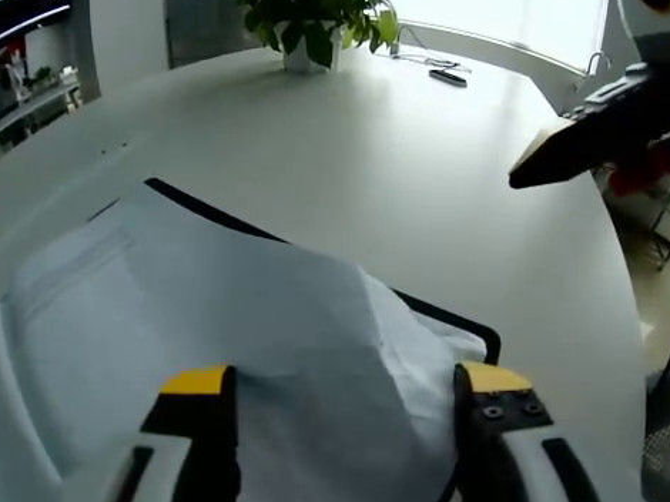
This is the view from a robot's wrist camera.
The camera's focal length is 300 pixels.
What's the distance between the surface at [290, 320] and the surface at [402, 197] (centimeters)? Approximately 14.5 cm.
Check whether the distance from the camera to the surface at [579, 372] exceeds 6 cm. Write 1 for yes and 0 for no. 1
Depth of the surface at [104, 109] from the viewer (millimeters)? Approximately 491 mm.
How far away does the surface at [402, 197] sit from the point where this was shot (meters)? Approximately 0.237 m.
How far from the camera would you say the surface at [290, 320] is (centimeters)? Approximately 14.1 cm.
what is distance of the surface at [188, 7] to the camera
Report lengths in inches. Approximately 79.7 in.
